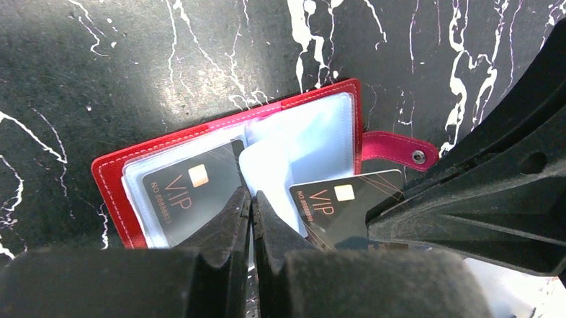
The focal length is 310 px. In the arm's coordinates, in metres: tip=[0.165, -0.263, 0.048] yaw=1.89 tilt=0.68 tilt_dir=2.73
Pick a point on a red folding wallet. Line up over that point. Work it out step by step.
Red folding wallet: pixel (293, 142)
Where the gripper would land: (226, 170)
Error right in the image: about 0.043 m
Error up in the image: about 0.011 m
Image right, in the arm's axes = (cos(yaw), sin(yaw)) = (cos(1.89), sin(1.89)) = (-0.314, 0.949)
Image up, in the arm's axes = (-sin(yaw), cos(yaw)) = (-0.949, -0.314)
Move = error right * image right + error up * image up = 0.043 * (-0.314, 0.949) + 0.011 * (-0.949, -0.314) = (-0.024, 0.037) m
Goal = tip + move = (0.165, -0.263) + (-0.024, 0.037) = (0.141, -0.226) m
Distance to move = sqrt((-0.024)^2 + 0.037^2) = 0.044 m
Already lined up (within 0.02 m)? 0.044 >= 0.02, so no
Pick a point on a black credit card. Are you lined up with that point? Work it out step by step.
Black credit card: pixel (189, 188)
Where the gripper would land: (226, 170)
Error right in the image: about -0.021 m
Error up in the image: about -0.005 m
Image right, in the arm's axes = (cos(yaw), sin(yaw)) = (cos(1.89), sin(1.89)) = (-0.314, 0.949)
Image up, in the arm's axes = (-sin(yaw), cos(yaw)) = (-0.949, -0.314)
Move = error right * image right + error up * image up = -0.021 * (-0.314, 0.949) + (-0.005) * (-0.949, -0.314) = (0.011, -0.018) m
Goal = tip + move = (0.165, -0.263) + (0.011, -0.018) = (0.176, -0.281) m
Distance to move = sqrt(0.011^2 + (-0.018)^2) = 0.021 m
Lined up (within 0.02 m)? 0.021 >= 0.02, so no
